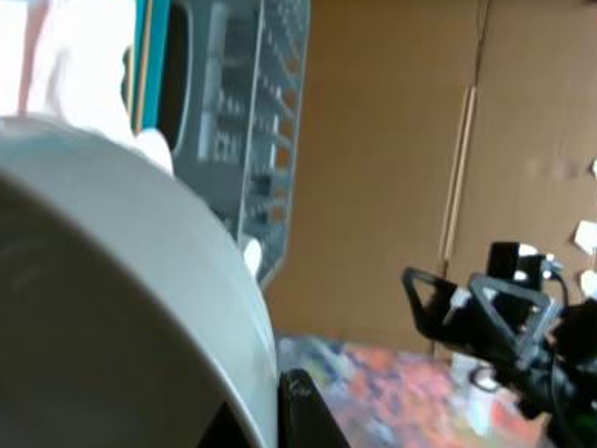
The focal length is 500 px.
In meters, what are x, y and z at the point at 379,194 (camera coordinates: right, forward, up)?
(0.177, 1.105, 0.066)

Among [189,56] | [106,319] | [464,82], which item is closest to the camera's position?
[106,319]

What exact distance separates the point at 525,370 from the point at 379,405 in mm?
698

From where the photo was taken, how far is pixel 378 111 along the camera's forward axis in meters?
1.094

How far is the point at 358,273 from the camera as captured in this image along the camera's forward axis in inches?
44.08

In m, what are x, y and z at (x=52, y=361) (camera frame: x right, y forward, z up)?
(-0.066, 0.130, -0.037)

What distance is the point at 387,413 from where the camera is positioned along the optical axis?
114.2 cm

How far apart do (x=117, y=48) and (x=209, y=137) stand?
0.568 ft

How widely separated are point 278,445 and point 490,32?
3.827 feet

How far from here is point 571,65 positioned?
1067 millimetres

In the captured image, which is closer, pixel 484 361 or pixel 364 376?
pixel 484 361

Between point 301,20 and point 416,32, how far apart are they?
0.313m

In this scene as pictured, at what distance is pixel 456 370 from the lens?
1.125 metres

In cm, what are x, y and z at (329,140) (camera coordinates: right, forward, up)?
(6.7, 110.5, 18.5)

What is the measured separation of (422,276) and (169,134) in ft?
1.002

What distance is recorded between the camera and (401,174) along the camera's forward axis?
110.0 cm

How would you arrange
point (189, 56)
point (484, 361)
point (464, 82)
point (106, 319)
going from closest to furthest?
point (106, 319), point (189, 56), point (484, 361), point (464, 82)

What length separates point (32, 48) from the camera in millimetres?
271

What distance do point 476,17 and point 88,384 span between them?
113.9cm

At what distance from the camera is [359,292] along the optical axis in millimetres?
1123

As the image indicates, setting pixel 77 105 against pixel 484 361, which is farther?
pixel 484 361

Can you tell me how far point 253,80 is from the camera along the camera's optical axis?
18.85 inches

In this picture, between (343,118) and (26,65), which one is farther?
(343,118)
